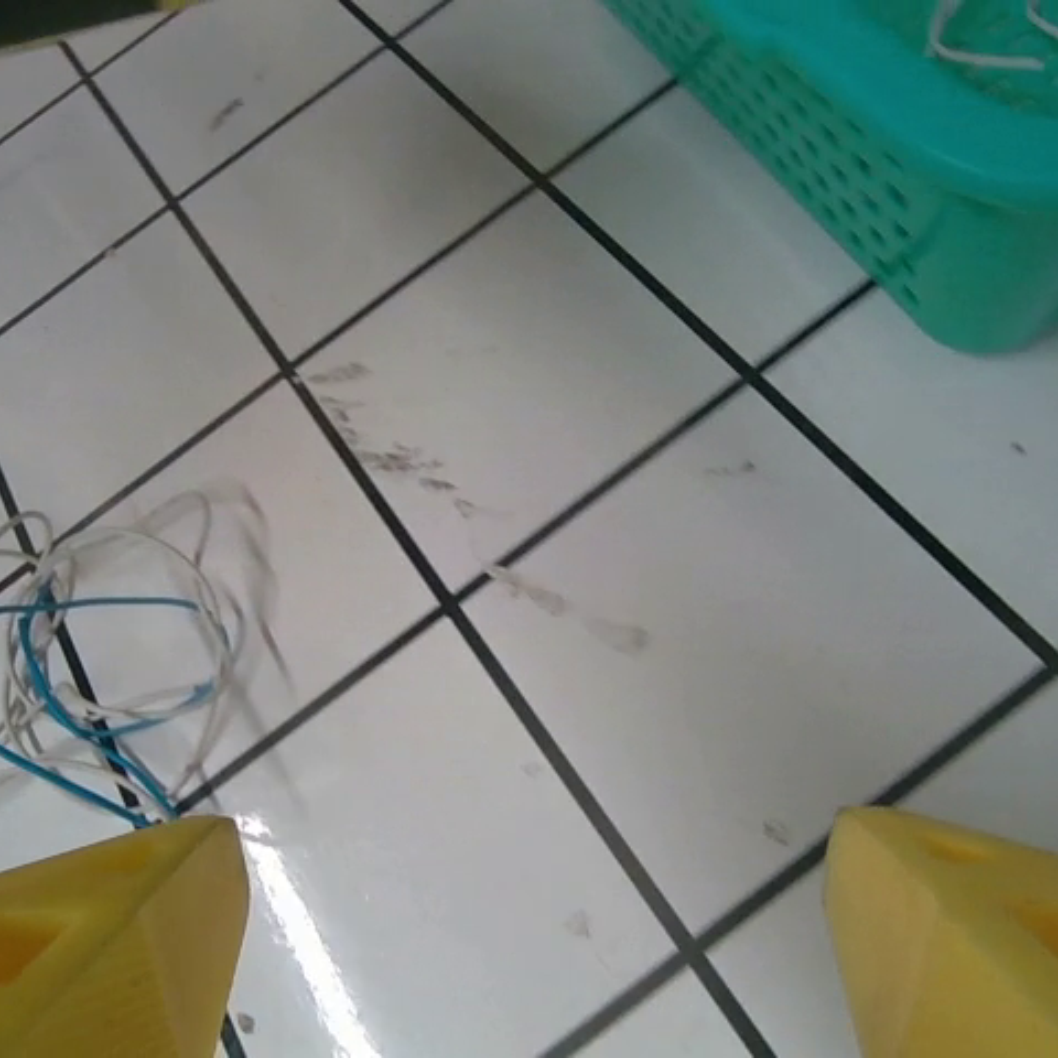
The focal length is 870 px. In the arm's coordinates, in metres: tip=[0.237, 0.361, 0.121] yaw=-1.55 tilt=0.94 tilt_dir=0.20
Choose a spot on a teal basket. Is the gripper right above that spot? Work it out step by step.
Teal basket: at (992, 192)
Going straight down, the gripper lands at: (654, 909)
Offset right in the image: about 0.066 m
Offset up in the image: about 0.083 m
Image right, in the arm's axes = (cos(yaw), sin(yaw)) = (cos(-1.55), sin(-1.55)) = (0.021, -1.000)
Image up, in the arm's axes = (-sin(yaw), cos(yaw)) = (1.000, 0.021)
Move = offset right * image right + offset up * image up = 0.066 * (0.021, -1.000) + 0.083 * (1.000, 0.021) = (0.084, -0.064) m
Goal = tip + move = (0.237, 0.361) + (0.084, -0.064) = (0.321, 0.297) m
Length of the move = sqrt(0.084^2 + (-0.064)^2) = 0.106 m
Lined up (within 0.02 m)? 0.106 >= 0.02, so no
